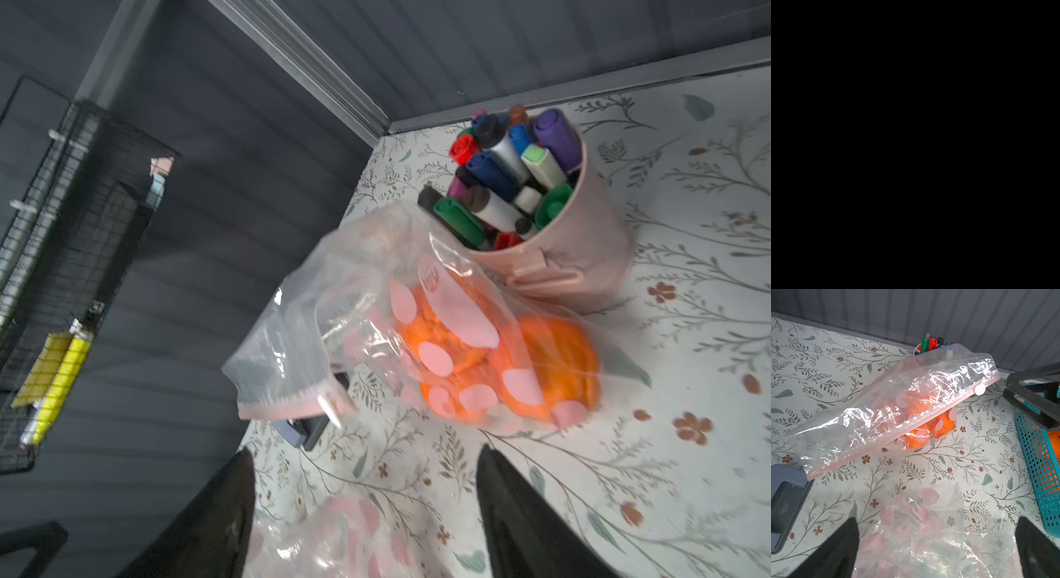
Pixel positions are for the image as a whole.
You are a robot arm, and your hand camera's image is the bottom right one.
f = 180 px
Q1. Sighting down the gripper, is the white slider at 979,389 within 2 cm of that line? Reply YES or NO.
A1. NO

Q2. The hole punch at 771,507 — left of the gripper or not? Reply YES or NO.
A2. YES

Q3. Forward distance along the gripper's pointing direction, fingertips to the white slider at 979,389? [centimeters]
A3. 16 cm along the approach axis.

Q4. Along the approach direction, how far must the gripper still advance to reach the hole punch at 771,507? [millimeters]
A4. Around 123 mm to go.

